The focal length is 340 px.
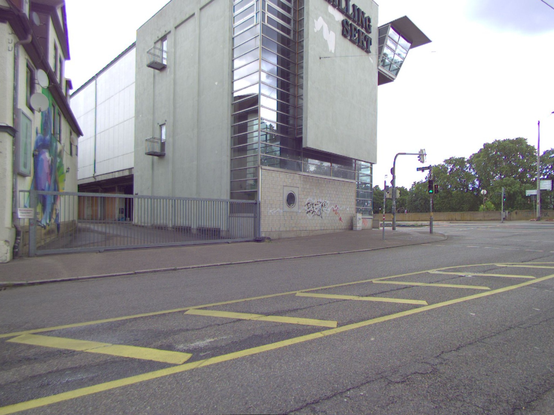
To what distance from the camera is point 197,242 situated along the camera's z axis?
47.9 feet

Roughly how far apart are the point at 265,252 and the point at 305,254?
1415mm

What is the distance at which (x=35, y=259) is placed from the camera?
9400 mm

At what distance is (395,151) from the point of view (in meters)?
27.2

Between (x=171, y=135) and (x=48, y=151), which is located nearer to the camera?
(x=48, y=151)

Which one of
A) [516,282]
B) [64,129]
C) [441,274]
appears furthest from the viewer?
[64,129]

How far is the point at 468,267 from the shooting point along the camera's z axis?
347 inches

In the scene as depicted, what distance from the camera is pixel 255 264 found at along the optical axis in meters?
9.56

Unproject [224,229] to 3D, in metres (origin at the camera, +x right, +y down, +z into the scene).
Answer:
(-2.93, 1.18, 18.90)

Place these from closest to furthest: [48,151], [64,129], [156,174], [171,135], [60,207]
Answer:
[48,151]
[60,207]
[64,129]
[171,135]
[156,174]

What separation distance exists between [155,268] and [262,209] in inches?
366

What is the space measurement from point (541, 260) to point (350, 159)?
50.3 feet

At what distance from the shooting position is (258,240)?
16.2 m

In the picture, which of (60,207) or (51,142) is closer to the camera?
(51,142)

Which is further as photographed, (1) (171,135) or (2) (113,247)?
(1) (171,135)

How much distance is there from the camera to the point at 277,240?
16.0 meters

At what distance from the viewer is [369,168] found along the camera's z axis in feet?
86.3

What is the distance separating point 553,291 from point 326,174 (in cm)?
1603

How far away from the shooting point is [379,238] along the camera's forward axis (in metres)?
17.0

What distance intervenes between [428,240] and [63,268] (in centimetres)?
1488

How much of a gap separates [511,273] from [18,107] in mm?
14483

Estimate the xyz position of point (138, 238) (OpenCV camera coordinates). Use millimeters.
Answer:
(-6436, 1385, 15531)

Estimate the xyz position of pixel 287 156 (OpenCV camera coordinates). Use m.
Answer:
(0.59, -2.74, 19.31)
